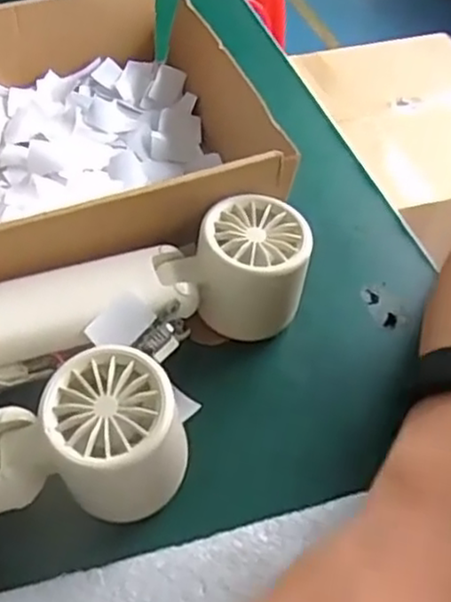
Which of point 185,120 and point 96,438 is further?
point 185,120

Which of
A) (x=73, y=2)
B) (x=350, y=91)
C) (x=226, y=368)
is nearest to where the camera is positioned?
(x=226, y=368)

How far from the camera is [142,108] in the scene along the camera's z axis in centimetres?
46.3

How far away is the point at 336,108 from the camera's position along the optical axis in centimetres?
119.1

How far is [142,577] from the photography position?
0.296 m

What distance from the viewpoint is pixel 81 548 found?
30.2cm

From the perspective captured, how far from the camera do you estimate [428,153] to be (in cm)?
119.1

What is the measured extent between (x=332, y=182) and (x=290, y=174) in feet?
0.302

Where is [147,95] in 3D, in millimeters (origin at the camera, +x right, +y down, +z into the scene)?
(-53, -141, 465)

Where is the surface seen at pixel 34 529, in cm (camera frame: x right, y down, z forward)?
(-8.0, 9.3, 30.1)

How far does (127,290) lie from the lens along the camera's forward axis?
33.1 centimetres

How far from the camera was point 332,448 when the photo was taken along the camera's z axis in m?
0.346

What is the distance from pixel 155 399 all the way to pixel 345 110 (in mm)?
998

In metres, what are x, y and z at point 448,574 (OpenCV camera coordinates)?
(0.058, 0.070, 0.208)

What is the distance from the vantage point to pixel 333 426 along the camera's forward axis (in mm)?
354

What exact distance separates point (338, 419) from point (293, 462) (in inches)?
1.31

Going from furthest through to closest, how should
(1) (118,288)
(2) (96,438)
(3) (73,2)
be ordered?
(3) (73,2) > (1) (118,288) > (2) (96,438)

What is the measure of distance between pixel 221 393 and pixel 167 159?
163 millimetres

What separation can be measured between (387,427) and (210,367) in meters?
0.087

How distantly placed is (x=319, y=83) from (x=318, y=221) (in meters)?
0.827

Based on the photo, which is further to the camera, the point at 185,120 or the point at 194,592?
the point at 185,120

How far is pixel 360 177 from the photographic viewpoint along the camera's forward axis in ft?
1.508

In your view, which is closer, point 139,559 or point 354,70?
point 139,559
